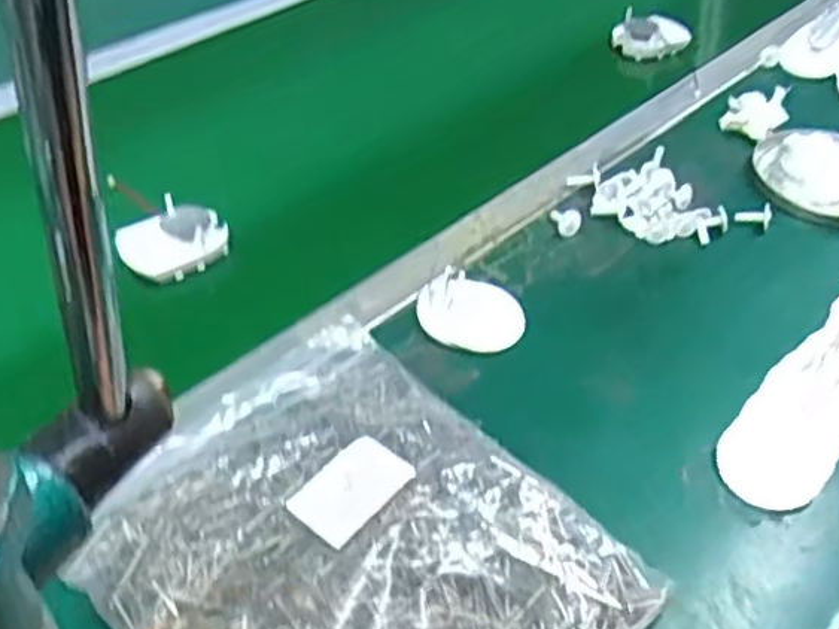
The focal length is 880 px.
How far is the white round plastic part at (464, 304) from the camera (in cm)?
62.1
